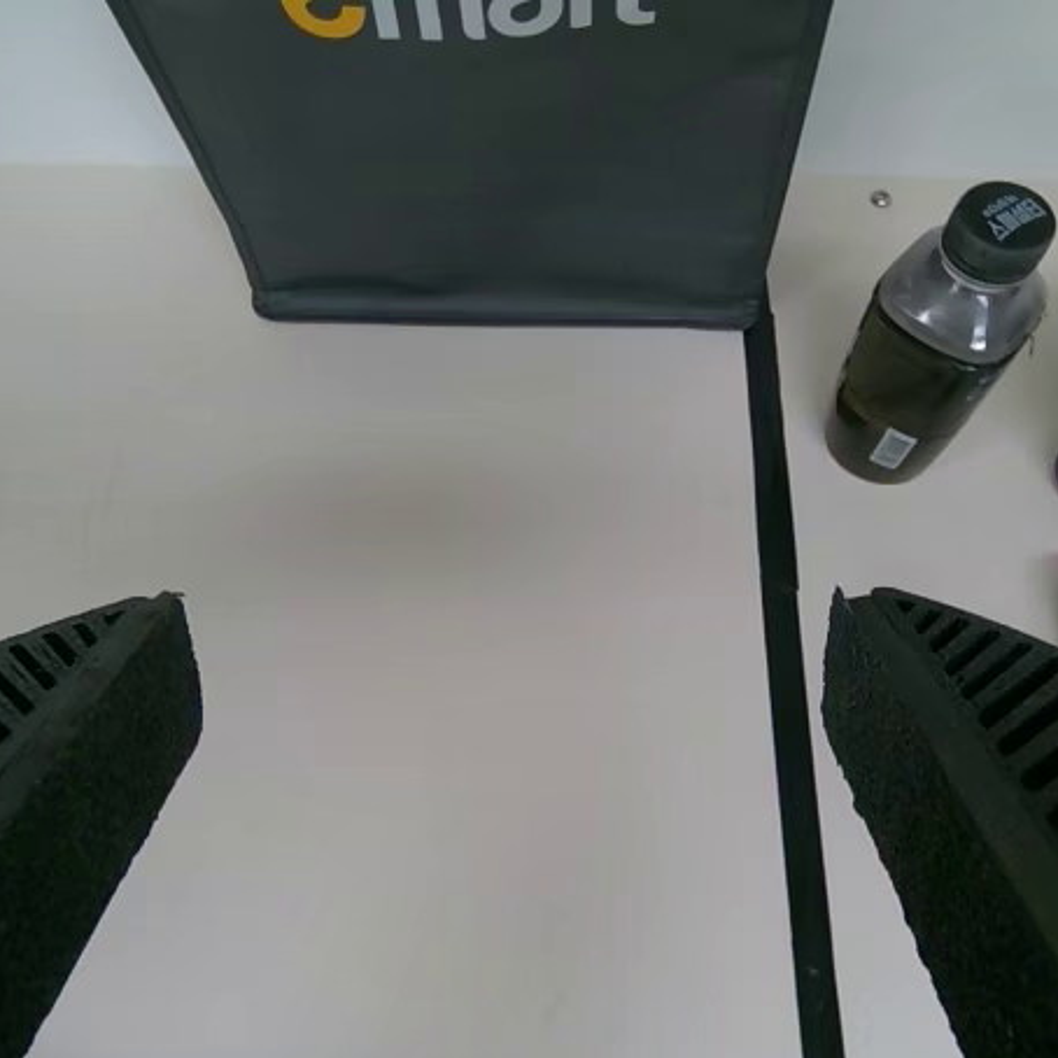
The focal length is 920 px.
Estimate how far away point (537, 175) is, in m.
0.46
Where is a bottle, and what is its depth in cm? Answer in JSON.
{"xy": [956, 308], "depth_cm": 39.3}
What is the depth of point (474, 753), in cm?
43.9
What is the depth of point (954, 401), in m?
0.43
